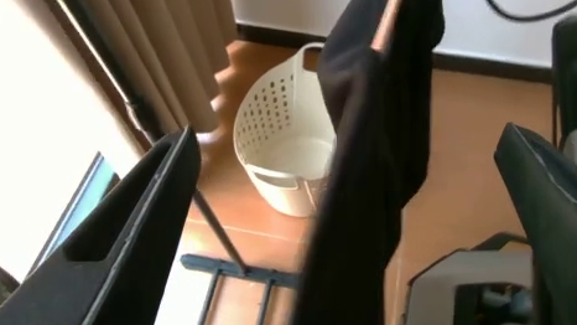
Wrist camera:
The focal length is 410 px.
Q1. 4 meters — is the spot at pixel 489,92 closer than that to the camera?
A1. Yes

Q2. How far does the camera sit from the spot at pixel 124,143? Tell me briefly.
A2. 1.05 meters from the camera.

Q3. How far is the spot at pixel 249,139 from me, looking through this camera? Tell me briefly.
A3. I'd estimate 1.26 meters.

